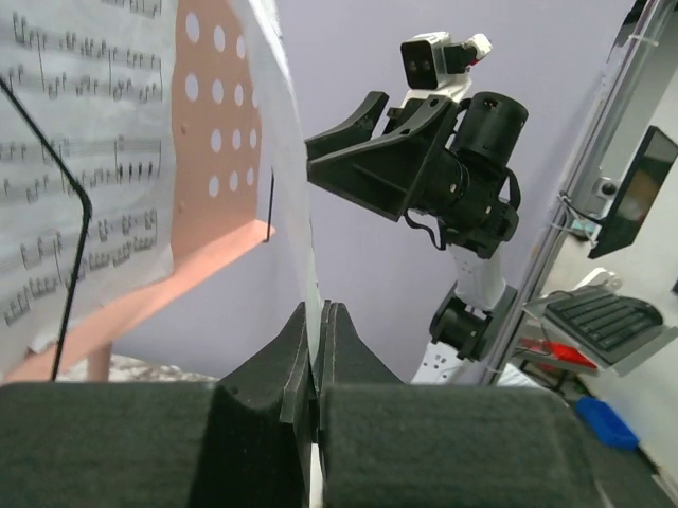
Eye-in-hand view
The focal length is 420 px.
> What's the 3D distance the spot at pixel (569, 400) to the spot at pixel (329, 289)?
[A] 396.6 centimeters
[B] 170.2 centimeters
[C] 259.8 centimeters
[C] 259.8 centimeters
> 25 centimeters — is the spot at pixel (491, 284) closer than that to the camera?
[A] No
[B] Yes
[A] No
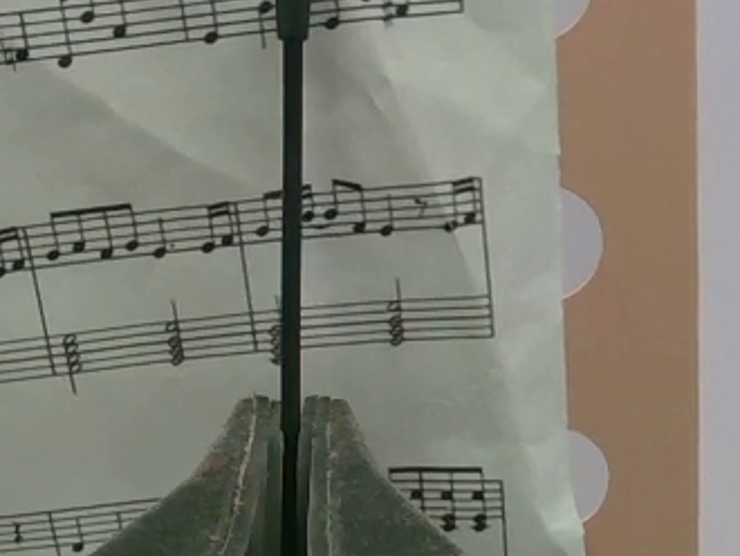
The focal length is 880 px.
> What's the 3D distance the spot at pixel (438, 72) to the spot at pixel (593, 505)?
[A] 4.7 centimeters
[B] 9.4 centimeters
[B] 9.4 centimeters
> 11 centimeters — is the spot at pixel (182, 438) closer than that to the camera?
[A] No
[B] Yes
[A] No
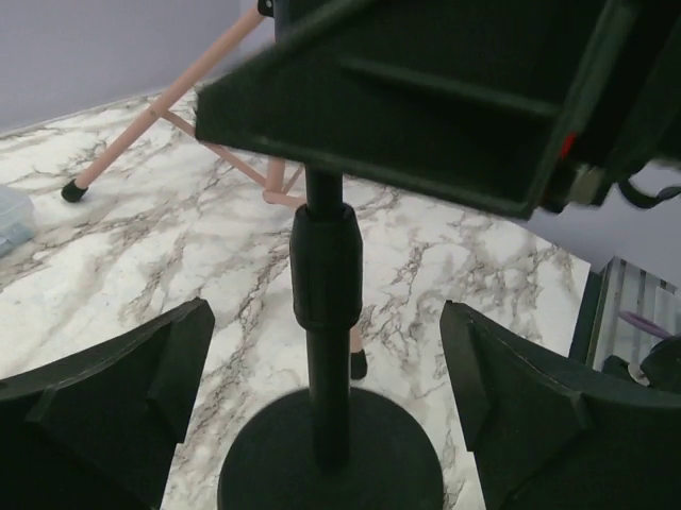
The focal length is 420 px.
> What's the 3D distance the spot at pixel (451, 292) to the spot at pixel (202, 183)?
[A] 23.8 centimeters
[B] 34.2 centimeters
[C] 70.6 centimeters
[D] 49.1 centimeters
[B] 34.2 centimeters
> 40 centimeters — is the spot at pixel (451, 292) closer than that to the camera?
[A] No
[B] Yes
[A] No
